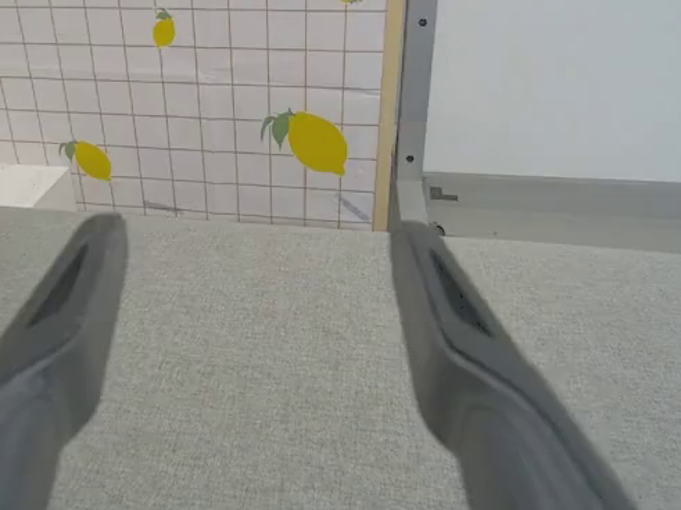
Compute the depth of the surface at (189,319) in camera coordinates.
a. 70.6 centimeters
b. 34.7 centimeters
b
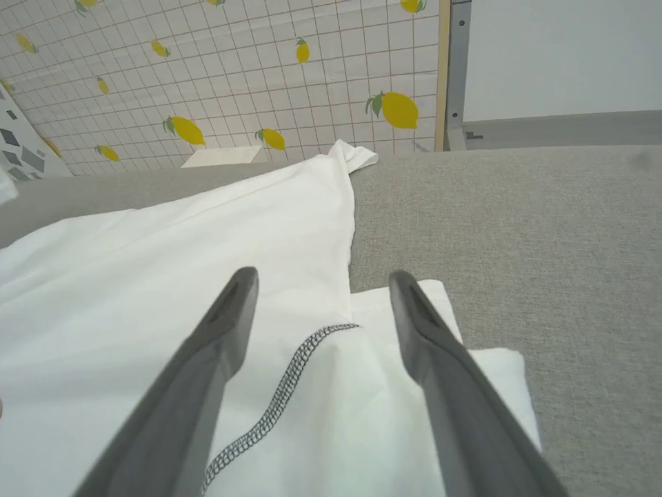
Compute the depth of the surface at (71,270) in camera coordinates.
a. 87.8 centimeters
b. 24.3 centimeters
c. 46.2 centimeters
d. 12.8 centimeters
b
